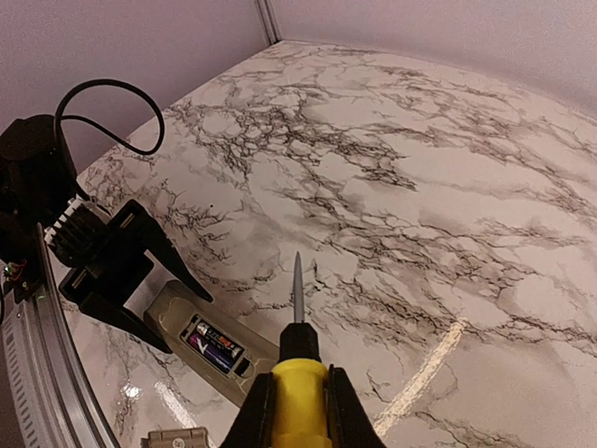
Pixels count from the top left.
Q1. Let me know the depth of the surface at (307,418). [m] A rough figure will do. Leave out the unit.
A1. 0.07

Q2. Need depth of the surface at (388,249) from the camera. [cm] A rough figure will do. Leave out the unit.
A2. 29

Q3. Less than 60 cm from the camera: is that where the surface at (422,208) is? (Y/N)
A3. Y

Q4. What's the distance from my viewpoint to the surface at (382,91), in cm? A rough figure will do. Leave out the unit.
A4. 47

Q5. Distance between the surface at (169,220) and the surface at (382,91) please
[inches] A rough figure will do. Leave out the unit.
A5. 15

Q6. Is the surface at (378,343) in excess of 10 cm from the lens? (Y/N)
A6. Y

